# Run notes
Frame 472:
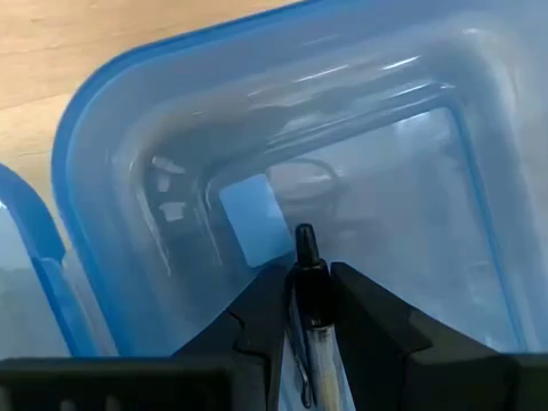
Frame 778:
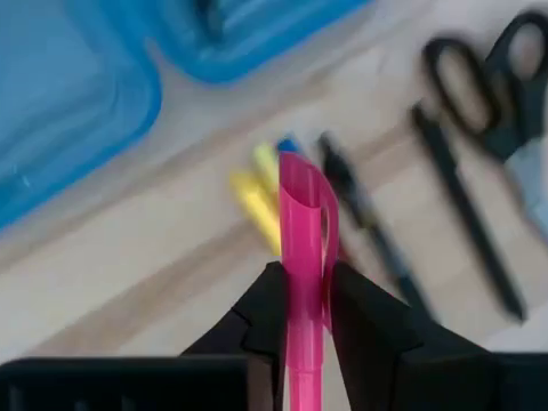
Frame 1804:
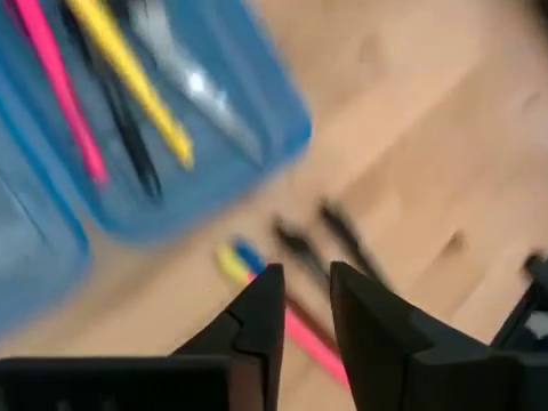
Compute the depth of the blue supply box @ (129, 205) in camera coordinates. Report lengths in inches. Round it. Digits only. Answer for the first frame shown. 4
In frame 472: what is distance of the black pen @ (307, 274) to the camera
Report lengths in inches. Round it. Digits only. 4
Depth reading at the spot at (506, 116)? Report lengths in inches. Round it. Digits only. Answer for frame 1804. 15
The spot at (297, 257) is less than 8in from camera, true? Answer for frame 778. yep
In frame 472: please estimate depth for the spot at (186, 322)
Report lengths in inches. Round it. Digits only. 4
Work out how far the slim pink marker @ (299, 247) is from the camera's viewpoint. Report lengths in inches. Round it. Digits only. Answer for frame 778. 4
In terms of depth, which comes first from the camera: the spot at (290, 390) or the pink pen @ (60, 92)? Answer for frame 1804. pink pen @ (60, 92)
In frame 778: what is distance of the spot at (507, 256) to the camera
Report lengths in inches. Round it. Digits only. 9
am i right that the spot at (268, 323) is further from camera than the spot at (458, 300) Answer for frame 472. nope
